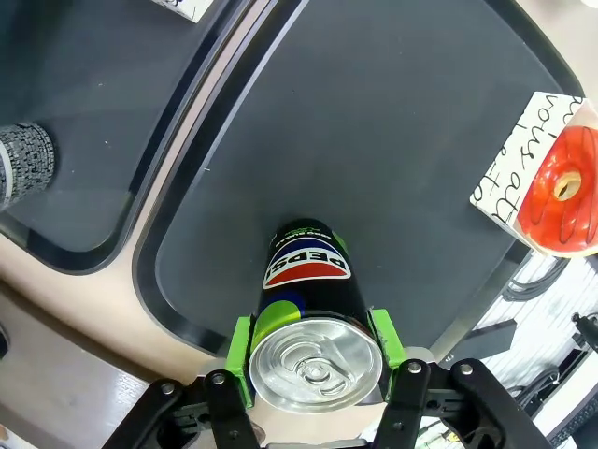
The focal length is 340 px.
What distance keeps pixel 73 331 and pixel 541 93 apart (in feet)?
1.395

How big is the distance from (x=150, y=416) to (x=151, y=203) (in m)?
0.159

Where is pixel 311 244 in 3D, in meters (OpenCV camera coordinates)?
(0.003, 0.002, 0.178)

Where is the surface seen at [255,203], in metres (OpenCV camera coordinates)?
(-0.032, -0.025, 0.215)

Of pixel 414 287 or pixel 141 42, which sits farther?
pixel 414 287

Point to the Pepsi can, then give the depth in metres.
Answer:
[307, 285], 0.137 metres

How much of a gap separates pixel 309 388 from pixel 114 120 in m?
0.193

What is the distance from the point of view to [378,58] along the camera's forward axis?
0.185 metres

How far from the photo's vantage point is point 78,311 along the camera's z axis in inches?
9.29

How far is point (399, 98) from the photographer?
196 millimetres

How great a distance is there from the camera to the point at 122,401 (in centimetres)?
27.9

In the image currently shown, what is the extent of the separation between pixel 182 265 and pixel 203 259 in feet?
0.053

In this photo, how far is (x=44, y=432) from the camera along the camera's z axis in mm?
305

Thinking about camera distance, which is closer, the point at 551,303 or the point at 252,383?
the point at 252,383

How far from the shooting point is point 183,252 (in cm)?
22.3

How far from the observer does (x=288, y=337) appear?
0.377ft

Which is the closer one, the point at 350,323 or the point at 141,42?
the point at 350,323

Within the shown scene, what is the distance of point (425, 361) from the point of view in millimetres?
102
